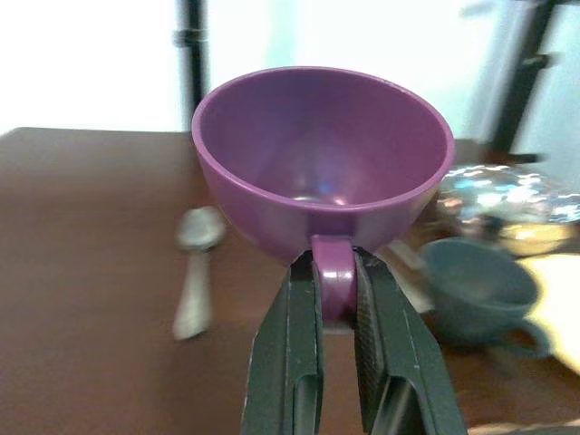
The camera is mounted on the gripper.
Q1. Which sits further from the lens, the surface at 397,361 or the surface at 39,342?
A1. The surface at 39,342.

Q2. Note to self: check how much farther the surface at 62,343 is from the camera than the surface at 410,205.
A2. About 15.8 cm.

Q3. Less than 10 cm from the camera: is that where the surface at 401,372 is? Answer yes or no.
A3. Yes.

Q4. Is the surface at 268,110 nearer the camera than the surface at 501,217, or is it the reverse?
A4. The surface at 268,110.

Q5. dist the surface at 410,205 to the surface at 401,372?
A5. About 5.9 cm.

